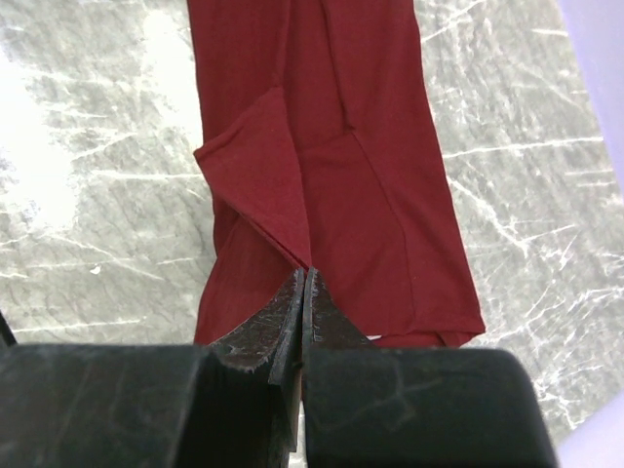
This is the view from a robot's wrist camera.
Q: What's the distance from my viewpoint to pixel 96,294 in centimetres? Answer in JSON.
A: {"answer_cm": 32.0}
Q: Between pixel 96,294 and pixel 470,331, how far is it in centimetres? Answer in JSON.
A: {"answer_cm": 37.8}
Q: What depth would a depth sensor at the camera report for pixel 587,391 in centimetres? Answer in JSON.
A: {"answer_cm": 49.9}
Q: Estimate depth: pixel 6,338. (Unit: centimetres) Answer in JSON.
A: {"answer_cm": 29.9}
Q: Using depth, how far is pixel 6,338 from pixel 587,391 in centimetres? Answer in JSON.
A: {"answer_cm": 64.5}
